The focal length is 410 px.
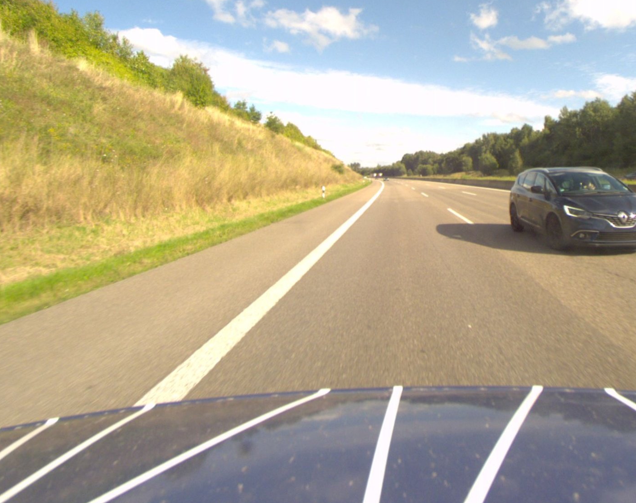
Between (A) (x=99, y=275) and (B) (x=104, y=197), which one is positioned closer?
(A) (x=99, y=275)

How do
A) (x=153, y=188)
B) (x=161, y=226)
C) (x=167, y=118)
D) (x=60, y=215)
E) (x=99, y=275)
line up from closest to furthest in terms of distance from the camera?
(x=99, y=275)
(x=60, y=215)
(x=161, y=226)
(x=153, y=188)
(x=167, y=118)

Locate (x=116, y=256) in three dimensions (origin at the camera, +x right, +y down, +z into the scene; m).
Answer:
(-4.38, -0.02, 10.66)

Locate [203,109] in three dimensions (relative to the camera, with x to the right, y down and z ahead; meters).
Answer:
(-10.84, -14.16, 41.72)

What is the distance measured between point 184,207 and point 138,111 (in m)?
12.0

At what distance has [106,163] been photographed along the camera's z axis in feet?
55.2

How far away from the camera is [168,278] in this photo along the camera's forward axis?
8036 mm

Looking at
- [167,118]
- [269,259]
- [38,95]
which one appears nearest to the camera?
[269,259]

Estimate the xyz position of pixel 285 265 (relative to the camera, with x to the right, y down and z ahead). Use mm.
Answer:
(-533, 203, 8566)

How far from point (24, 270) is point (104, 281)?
2.86 m

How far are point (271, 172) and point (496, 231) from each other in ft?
64.1

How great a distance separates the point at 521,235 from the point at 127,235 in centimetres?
1091

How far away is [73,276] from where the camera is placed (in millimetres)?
9329

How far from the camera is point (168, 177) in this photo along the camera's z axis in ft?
61.1

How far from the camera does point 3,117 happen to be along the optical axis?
51.6ft

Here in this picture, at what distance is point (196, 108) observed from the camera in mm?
37455

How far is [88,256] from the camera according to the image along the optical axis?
10953mm

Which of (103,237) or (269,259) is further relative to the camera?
(103,237)

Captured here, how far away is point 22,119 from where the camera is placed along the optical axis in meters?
16.4

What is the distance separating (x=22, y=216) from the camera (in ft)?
34.2

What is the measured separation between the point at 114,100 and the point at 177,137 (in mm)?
4829

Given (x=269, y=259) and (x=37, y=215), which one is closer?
(x=269, y=259)

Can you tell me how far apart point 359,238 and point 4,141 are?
10.9 meters
